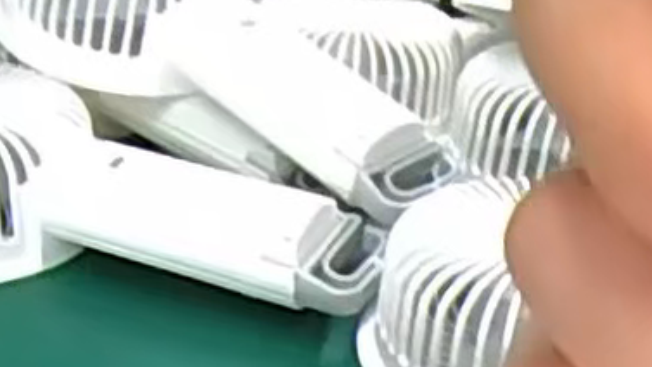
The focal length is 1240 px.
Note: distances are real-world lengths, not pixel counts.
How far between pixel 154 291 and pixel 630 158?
259 millimetres

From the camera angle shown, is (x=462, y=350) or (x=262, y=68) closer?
(x=462, y=350)

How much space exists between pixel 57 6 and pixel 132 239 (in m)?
0.091

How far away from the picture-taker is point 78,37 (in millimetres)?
403

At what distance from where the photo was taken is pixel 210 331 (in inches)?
13.94

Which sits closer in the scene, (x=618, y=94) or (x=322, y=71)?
(x=618, y=94)

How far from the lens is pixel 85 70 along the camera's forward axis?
0.406m

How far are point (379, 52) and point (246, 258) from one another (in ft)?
0.407

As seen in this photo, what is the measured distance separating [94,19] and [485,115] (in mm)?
131

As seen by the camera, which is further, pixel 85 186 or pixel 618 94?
pixel 85 186

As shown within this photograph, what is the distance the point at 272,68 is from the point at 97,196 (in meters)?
0.072

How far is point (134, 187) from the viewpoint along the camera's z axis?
1.195ft

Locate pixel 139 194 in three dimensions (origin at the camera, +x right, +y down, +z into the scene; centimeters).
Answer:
(-5.5, 0.3, 36.2)

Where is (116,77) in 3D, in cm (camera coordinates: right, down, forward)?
(-6.8, -3.5, 40.6)

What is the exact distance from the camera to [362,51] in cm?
44.5

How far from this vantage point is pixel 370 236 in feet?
1.204

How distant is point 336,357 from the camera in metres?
0.345

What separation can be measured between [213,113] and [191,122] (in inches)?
0.44

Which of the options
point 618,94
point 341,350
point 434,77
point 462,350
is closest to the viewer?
point 618,94

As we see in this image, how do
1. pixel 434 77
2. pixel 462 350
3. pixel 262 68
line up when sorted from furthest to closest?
pixel 434 77 > pixel 262 68 > pixel 462 350

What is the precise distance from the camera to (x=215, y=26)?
398 mm

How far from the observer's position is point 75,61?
40.6 centimetres

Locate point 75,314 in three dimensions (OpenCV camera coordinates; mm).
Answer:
(-74, 38, 363)
